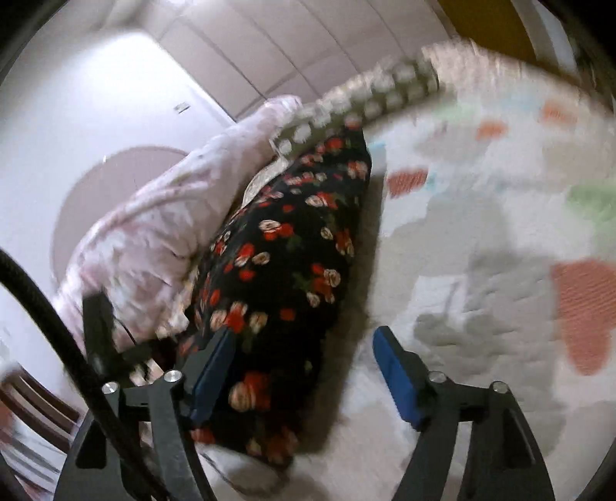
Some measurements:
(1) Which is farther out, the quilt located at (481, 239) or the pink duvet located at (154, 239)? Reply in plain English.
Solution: The pink duvet is more distant.
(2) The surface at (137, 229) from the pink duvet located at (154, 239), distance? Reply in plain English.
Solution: That's roughly 5.6 cm.
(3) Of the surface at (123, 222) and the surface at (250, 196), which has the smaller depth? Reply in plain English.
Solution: The surface at (123, 222) sits closer.
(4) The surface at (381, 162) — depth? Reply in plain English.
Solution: About 33.2 cm from the camera.
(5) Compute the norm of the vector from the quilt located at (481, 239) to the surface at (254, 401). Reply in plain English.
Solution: That's roughly 21.7 cm.
